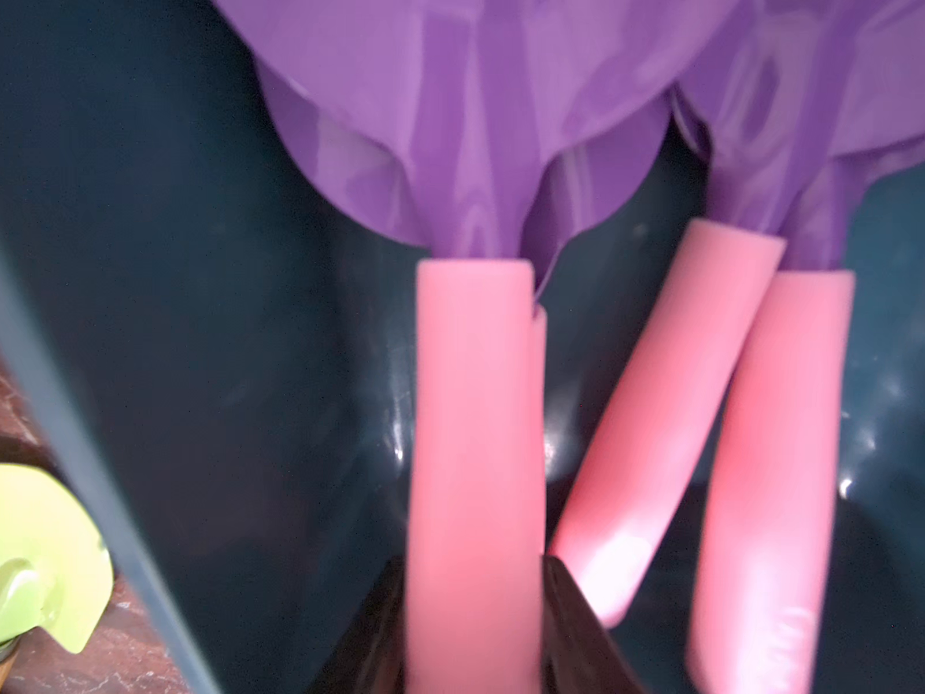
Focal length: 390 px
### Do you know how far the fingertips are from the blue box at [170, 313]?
8.1cm

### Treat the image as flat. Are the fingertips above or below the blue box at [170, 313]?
below

